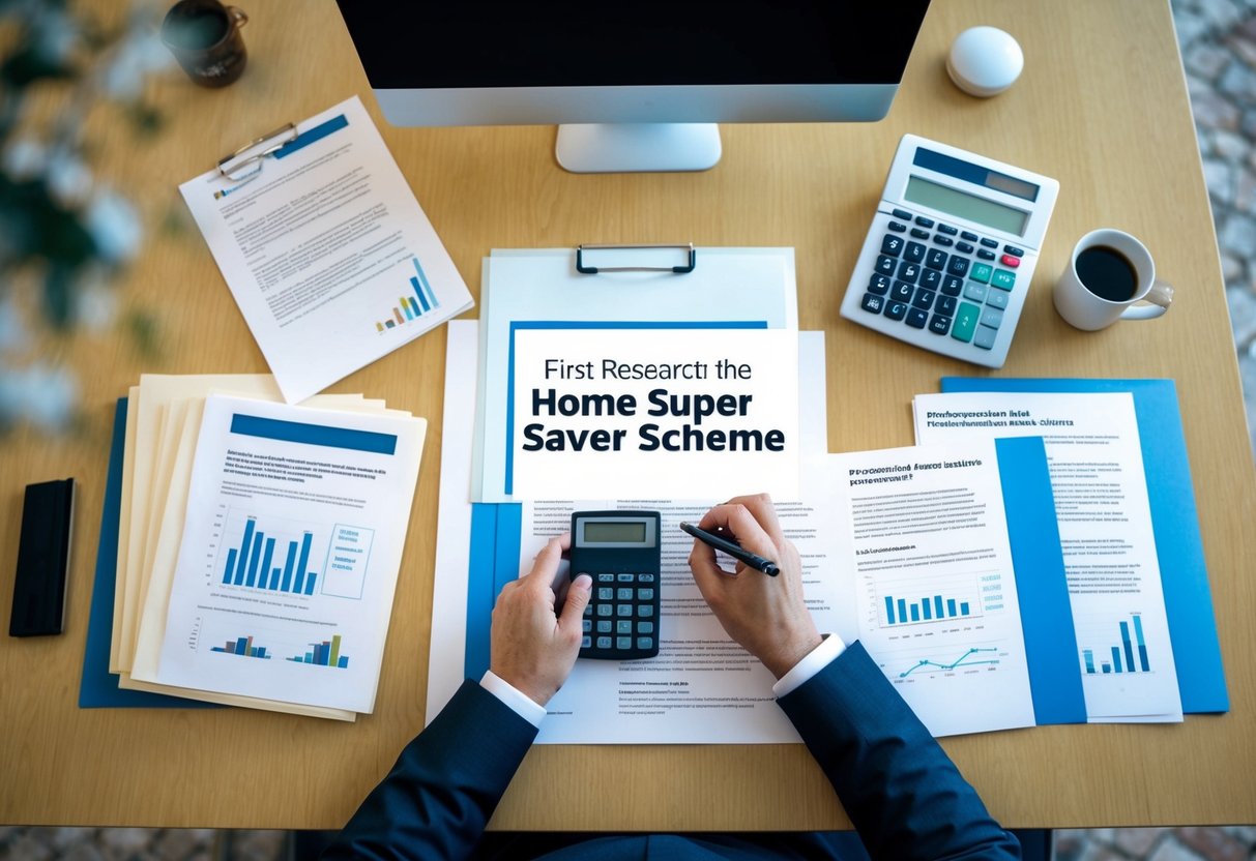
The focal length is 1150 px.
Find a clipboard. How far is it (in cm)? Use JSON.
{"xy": [609, 306], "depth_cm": 102.5}
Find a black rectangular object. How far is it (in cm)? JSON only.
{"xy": [42, 559], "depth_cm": 96.8}
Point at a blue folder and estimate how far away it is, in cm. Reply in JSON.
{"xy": [1163, 523], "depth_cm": 97.9}
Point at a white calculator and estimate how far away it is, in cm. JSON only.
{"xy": [950, 249], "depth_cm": 101.5}
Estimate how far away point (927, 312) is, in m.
1.011
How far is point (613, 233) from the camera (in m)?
1.054
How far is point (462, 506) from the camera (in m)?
0.985
